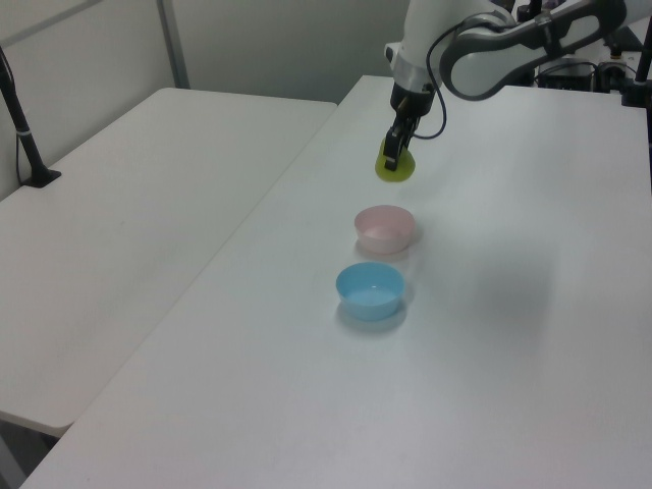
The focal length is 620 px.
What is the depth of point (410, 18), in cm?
98.1
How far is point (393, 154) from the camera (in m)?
1.134
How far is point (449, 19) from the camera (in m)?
0.959
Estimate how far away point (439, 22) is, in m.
0.959
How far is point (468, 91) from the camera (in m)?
0.924
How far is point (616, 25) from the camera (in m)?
0.841
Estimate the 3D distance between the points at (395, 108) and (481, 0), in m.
0.228
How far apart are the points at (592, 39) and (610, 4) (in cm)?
4.8
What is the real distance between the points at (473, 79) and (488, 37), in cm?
6.3
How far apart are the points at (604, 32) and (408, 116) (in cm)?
34.9
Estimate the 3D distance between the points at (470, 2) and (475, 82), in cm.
13.7
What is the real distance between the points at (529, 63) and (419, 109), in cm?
23.7
